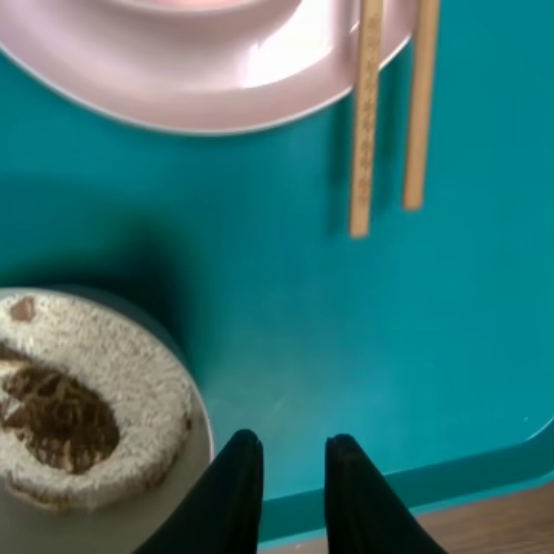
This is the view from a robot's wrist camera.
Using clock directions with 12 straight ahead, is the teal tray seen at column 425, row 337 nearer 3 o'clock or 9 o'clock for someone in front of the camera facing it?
9 o'clock
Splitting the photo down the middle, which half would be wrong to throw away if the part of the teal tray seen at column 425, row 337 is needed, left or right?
right
